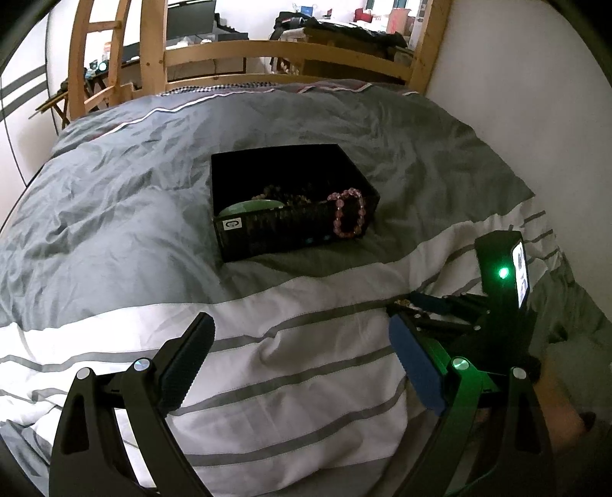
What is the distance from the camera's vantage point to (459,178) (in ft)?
1.29

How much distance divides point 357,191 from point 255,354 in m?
0.18

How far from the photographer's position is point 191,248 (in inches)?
8.69

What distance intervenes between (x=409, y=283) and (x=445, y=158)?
35.6cm

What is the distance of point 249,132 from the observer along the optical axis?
0.38 metres

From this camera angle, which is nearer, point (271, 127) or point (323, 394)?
point (323, 394)

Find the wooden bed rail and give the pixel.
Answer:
(287, 49)

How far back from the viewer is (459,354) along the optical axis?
127mm

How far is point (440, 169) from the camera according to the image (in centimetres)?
39.4

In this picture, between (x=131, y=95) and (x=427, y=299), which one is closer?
(x=427, y=299)

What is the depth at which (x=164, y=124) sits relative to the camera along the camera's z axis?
37.0 cm

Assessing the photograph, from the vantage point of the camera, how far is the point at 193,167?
297 mm

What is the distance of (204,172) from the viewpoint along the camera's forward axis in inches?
11.89

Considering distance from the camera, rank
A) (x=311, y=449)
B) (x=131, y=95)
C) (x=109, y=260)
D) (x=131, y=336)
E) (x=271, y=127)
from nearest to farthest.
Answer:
1. (x=311, y=449)
2. (x=131, y=336)
3. (x=109, y=260)
4. (x=271, y=127)
5. (x=131, y=95)

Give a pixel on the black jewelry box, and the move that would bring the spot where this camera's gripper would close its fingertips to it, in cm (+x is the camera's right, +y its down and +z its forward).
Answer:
[283, 229], offset (-1.9, -5.9, 9.8)

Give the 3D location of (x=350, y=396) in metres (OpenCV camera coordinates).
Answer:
(0.040, 0.123, 0.174)

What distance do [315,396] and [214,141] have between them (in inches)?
15.02

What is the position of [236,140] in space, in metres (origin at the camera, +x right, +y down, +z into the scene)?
(-0.112, -0.191, 0.352)

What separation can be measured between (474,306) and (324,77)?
0.98m
